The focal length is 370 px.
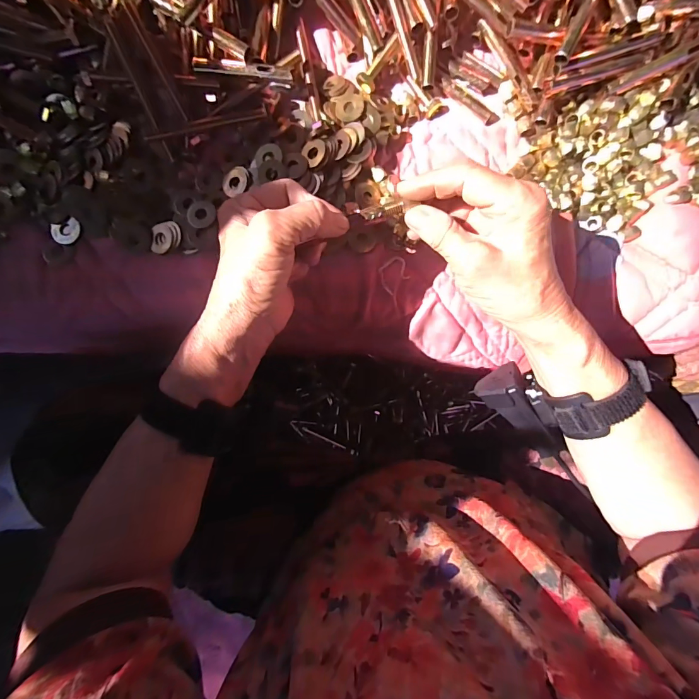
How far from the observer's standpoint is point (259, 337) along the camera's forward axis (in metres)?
0.247

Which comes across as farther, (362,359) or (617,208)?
(362,359)

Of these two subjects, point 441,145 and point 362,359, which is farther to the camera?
point 362,359

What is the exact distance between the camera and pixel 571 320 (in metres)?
0.229

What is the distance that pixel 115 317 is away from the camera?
12.19 inches

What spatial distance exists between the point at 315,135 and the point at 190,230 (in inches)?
5.29

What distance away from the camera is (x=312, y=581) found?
11.19 inches

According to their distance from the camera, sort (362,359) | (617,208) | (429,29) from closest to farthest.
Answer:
(429,29) < (617,208) < (362,359)

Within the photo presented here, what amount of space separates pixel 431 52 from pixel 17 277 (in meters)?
0.396

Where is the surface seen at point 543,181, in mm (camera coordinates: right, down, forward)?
(170, -147, 320)

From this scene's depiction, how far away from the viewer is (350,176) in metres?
0.313

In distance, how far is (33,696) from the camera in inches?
6.95

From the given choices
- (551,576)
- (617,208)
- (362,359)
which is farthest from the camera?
(362,359)

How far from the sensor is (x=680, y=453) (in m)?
0.247

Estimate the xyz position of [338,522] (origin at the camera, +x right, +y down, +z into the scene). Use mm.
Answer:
(-11, 167, 354)

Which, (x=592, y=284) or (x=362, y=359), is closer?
(x=592, y=284)

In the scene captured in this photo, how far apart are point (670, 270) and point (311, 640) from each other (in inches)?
16.17

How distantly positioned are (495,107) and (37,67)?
0.392 m

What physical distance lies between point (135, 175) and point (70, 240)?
0.077 metres

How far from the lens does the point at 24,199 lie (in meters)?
0.304

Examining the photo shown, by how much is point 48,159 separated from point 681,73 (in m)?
0.521

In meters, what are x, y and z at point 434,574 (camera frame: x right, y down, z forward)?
(0.065, 0.171, 0.278)

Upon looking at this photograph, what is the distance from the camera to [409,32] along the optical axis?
0.987 feet
